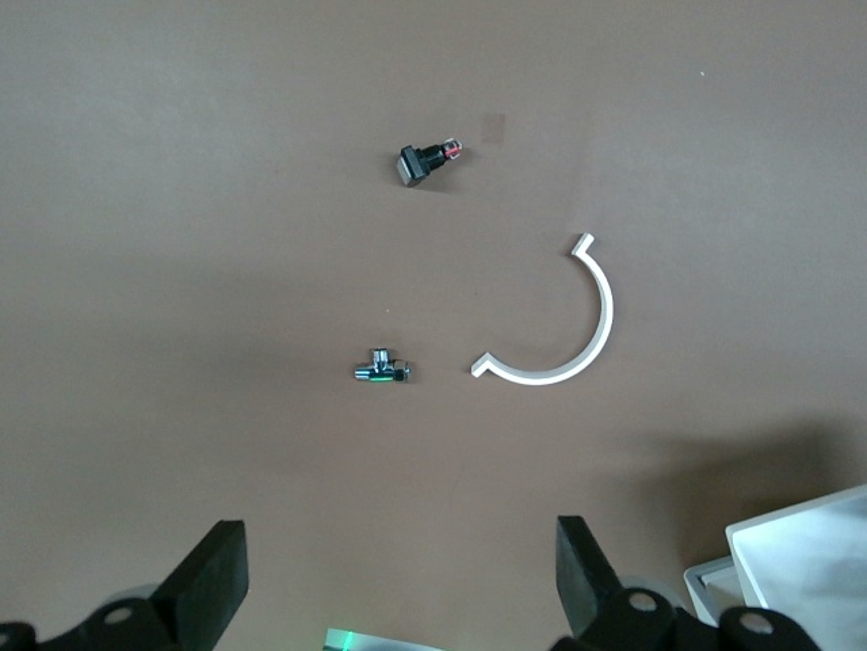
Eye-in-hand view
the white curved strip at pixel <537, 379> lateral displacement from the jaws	Right by 5in.
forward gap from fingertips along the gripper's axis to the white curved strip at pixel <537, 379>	16in.
